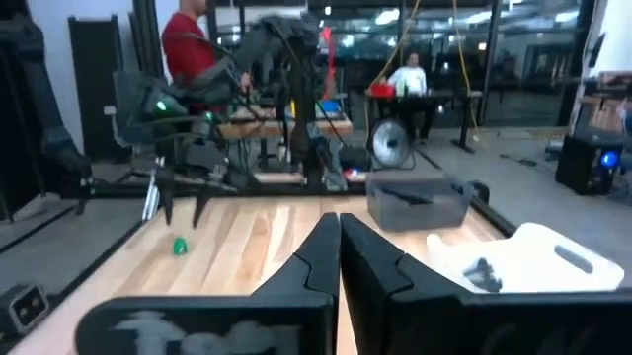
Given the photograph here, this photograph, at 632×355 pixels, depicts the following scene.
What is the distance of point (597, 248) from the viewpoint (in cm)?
202.0

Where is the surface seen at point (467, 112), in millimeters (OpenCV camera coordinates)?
(2168, -918, 4543)

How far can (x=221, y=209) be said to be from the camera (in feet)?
2.450

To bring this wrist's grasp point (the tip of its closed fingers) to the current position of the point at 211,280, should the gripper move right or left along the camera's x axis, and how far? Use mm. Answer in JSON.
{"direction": "left", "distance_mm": 170}

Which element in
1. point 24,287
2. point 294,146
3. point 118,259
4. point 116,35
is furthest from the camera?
point 116,35

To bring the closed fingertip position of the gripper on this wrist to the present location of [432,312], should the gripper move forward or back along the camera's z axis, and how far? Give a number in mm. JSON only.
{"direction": "back", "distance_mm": 66}

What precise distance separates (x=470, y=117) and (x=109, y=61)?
182.86 inches

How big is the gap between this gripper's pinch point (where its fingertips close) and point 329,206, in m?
0.649

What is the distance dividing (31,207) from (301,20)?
3476mm

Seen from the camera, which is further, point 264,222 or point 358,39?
point 358,39

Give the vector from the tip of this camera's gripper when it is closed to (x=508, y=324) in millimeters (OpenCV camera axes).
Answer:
(10, -3, -75)

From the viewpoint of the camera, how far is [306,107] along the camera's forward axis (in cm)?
73.2

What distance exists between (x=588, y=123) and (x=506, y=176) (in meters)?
0.981

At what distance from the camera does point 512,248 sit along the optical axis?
1.597 ft

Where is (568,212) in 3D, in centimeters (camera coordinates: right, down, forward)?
(199.0, 27.6, 249.8)

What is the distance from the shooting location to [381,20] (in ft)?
13.946

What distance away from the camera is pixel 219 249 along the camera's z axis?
1.906 ft

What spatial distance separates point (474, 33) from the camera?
4361 millimetres

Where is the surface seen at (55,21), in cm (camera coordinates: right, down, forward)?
(-276.4, -167.0, 339.8)

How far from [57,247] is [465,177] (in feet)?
11.705

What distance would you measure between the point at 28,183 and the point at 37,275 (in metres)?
1.531

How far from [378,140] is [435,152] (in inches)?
49.58

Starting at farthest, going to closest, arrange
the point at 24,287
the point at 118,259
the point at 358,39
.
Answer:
the point at 358,39, the point at 118,259, the point at 24,287

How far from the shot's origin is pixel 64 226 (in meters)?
2.508

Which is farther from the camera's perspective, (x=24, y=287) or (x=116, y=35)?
(x=116, y=35)

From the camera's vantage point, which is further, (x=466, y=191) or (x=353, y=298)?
(x=466, y=191)

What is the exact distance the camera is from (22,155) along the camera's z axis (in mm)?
2875
